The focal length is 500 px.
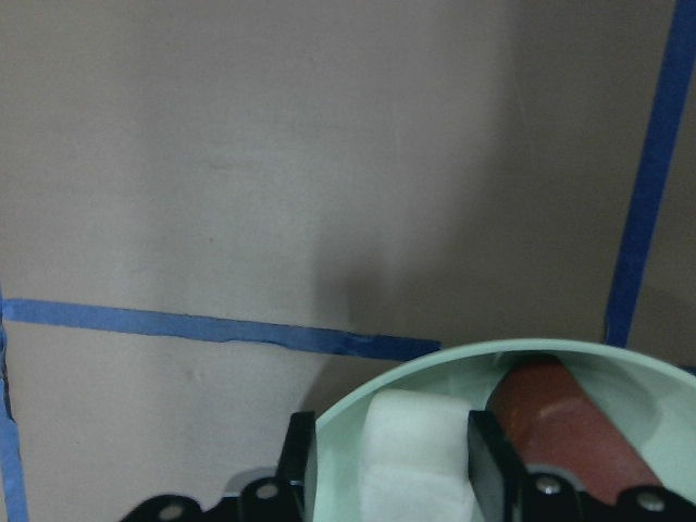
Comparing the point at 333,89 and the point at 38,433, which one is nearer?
the point at 333,89

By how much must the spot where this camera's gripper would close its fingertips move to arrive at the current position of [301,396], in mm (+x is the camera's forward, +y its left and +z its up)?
(40, 32, 5)

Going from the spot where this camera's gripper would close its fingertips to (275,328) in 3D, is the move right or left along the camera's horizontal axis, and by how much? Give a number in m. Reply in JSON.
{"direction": "left", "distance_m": 0.041}

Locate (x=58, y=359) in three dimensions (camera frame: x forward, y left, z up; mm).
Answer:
(204, 118, -39)

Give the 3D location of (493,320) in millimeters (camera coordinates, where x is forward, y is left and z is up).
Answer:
(185, -52, -21)

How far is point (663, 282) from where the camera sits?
0.579 ft

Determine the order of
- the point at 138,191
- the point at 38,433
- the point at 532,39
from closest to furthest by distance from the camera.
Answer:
the point at 532,39 → the point at 138,191 → the point at 38,433

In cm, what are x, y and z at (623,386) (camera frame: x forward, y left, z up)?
(17.7, -9.6, -4.4)

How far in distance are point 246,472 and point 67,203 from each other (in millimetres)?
128

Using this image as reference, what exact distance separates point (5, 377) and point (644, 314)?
0.251 meters

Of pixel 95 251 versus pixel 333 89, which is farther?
pixel 95 251

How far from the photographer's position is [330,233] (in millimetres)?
182

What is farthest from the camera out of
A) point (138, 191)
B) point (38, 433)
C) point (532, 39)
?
point (38, 433)

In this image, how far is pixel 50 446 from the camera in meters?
0.216

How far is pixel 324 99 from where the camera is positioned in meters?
0.169

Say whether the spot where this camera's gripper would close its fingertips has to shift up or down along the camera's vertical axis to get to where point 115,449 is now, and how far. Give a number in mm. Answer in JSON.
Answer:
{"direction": "down", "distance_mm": 22}

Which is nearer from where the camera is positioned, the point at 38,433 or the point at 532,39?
the point at 532,39

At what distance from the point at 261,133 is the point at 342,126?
2.8 cm

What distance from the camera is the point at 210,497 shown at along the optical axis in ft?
0.710

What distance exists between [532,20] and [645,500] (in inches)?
5.38

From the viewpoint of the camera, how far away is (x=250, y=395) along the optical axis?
0.202 metres

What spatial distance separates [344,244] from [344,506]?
10.5 cm

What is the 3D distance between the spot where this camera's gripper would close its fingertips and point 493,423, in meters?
0.034

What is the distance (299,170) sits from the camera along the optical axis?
0.177 m

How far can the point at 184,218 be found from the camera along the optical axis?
184mm

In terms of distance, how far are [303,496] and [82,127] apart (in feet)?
0.477

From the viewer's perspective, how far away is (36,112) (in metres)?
0.178
